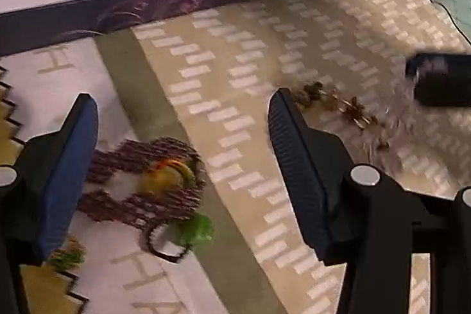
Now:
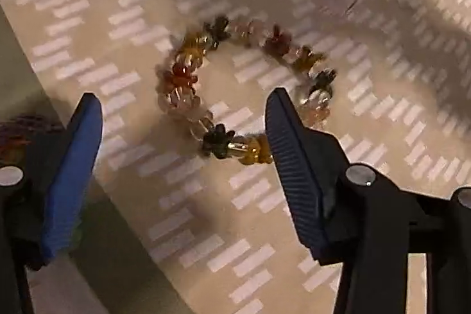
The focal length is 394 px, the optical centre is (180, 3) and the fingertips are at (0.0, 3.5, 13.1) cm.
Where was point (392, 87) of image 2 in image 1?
[428, 151]
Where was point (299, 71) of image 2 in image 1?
[366, 131]
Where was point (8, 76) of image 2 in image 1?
[148, 105]
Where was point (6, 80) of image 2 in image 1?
[147, 108]
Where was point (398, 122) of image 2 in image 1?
[431, 180]
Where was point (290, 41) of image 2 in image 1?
[363, 110]
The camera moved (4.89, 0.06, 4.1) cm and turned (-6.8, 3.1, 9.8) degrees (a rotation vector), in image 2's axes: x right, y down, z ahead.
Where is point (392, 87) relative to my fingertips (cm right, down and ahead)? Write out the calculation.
Match in image 1: (428, 151)
Lens distortion: too large to triangulate
Estimated depth ≈ 16.7 cm
Right of the camera ≈ 10.2 cm
Down from the camera ≈ 4.0 cm
Offset = (right, down, depth) - fingertips = (10.2, 4.0, 16.7) - (0.0, 3.5, 13.1) = (10.2, 0.5, 3.6) cm
Would the fingertips close on that exact spot? no
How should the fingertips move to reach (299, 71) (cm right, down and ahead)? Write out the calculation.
Match in image 1: (366, 131)
Lens distortion: too large to triangulate
Estimated depth ≈ 16.5 cm
Right of the camera ≈ 5.2 cm
Down from the camera ≈ 3.0 cm
Offset = (right, down, depth) - fingertips = (5.2, 3.0, 16.5) - (0.0, 3.5, 13.1) = (5.2, -0.5, 3.4) cm
Would the fingertips close on that exact spot? no
